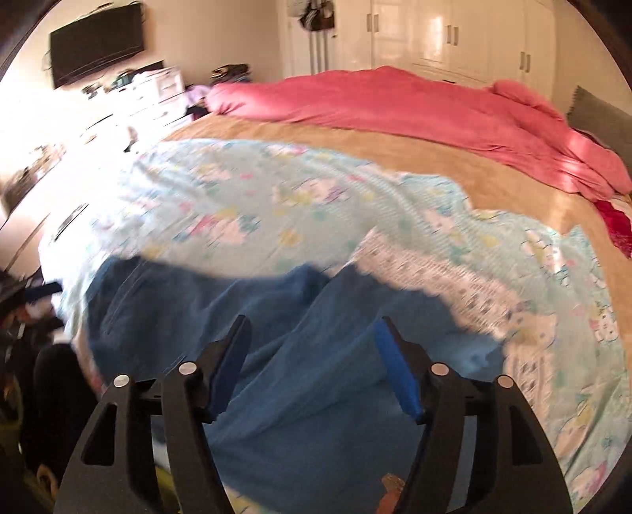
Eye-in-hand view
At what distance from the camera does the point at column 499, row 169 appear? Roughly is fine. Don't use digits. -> forty-eight centimetres
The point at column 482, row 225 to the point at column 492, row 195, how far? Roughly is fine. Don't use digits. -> fifteen centimetres
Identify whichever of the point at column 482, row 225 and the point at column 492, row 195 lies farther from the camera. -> the point at column 492, row 195
